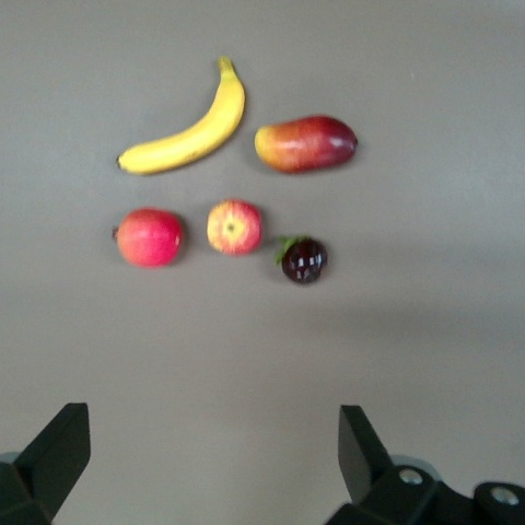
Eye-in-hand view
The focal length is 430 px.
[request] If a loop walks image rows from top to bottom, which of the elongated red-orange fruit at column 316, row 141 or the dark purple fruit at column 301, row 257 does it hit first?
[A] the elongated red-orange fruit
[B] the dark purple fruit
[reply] A
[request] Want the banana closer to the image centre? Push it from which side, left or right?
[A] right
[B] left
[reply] B
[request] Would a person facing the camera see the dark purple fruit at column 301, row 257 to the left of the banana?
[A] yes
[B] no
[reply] A
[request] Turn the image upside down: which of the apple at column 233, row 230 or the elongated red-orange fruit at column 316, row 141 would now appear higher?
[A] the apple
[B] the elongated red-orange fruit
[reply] A
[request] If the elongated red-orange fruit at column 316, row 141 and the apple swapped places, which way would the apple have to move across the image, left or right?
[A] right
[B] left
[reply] A
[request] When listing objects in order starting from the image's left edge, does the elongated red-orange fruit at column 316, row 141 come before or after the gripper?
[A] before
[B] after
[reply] B
